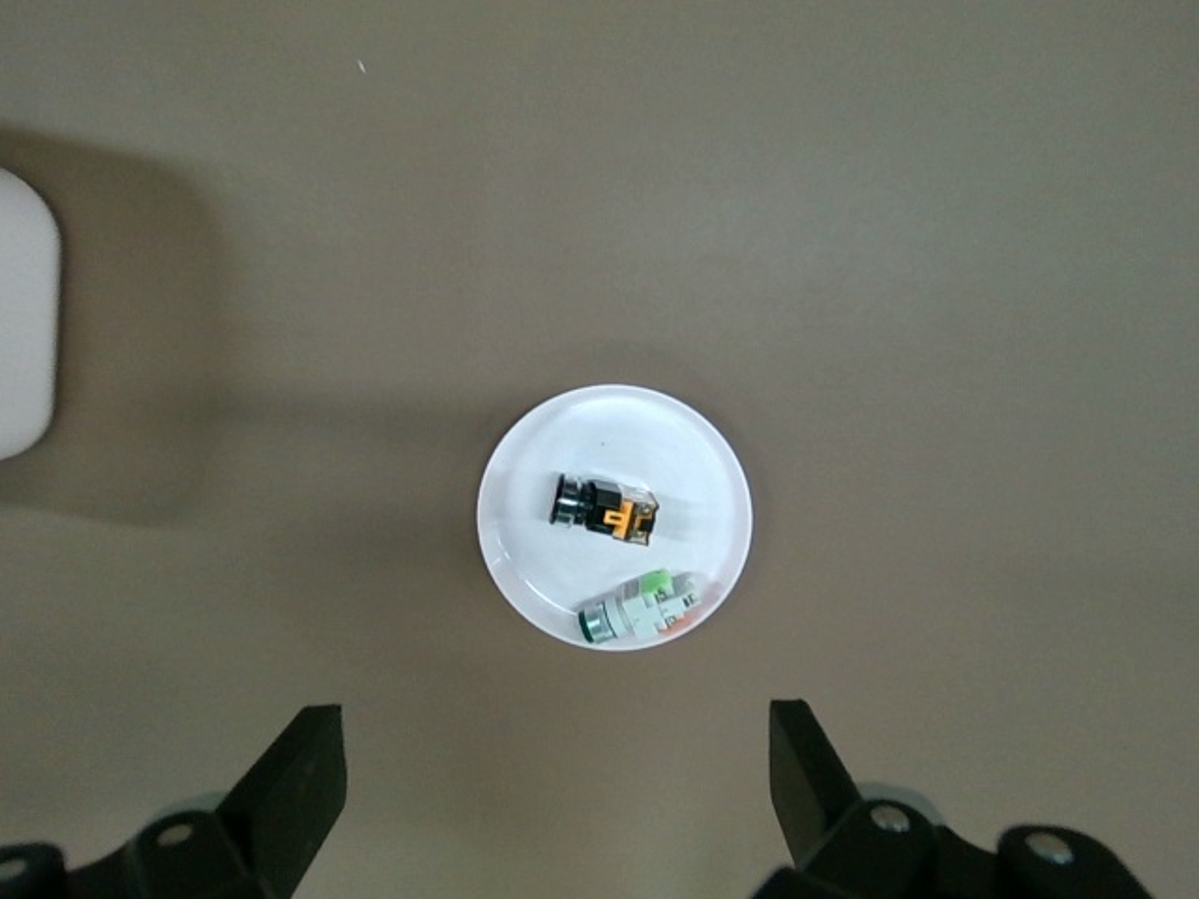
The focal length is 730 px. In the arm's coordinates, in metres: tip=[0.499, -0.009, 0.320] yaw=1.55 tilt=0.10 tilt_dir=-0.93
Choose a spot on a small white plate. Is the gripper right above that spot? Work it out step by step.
Small white plate: at (695, 482)
Spot straight below the gripper: (621, 453)
Error right in the image ≈ 0.050 m
Error up in the image ≈ -0.019 m
Image right, in the arm's axes = (cos(yaw), sin(yaw)) = (cos(1.55), sin(1.55)) = (0.021, 1.000)
Image up, in the arm's axes = (-sin(yaw), cos(yaw)) = (-1.000, 0.021)
Move = error right × image right + error up × image up = 0.050 × (0.021, 1.000) + (-0.019) × (-1.000, 0.021) = (0.020, 0.050) m
Goal = tip + move = (0.499, -0.009) + (0.020, 0.050) = (0.519, 0.041) m
Distance to move = √(0.020² + 0.050²) = 0.054 m
Lined up (within 0.02 m)? 0.054 ≥ 0.02, so no
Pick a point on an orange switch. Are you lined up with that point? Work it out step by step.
Orange switch: at (606, 506)
Spot straight below the gripper: (621, 453)
Error right in the image ≈ -0.008 m
Error up in the image ≈ -0.028 m
Image right, in the arm's axes = (cos(yaw), sin(yaw)) = (cos(1.55), sin(1.55)) = (0.021, 1.000)
Image up, in the arm's axes = (-sin(yaw), cos(yaw)) = (-1.000, 0.021)
Move = error right × image right + error up × image up = -0.008 × (0.021, 1.000) + (-0.028) × (-1.000, 0.021) = (0.028, -0.009) m
Goal = tip + move = (0.499, -0.009) + (0.028, -0.009) = (0.527, -0.018) m
Distance to move = √(0.028² + (-0.009)²) = 0.029 m
Lined up (within 0.02 m)? 0.029 ≥ 0.02, so no
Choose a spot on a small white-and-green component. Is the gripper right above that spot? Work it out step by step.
Small white-and-green component: at (637, 609)
Spot straight below the gripper: (621, 453)
Error right in the image ≈ 0.011 m
Error up in the image ≈ -0.099 m
Image right, in the arm's axes = (cos(yaw), sin(yaw)) = (cos(1.55), sin(1.55)) = (0.021, 1.000)
Image up, in the arm's axes = (-sin(yaw), cos(yaw)) = (-1.000, 0.021)
Move = error right × image right + error up × image up = 0.011 × (0.021, 1.000) + (-0.099) × (-1.000, 0.021) = (0.099, 0.009) m
Goal = tip + move = (0.499, -0.009) + (0.099, 0.009) = (0.598, 0.000) m
Distance to move = √(0.099² + 0.009²) = 0.099 m
Lined up (within 0.02 m)? 0.099 ≥ 0.02, so no
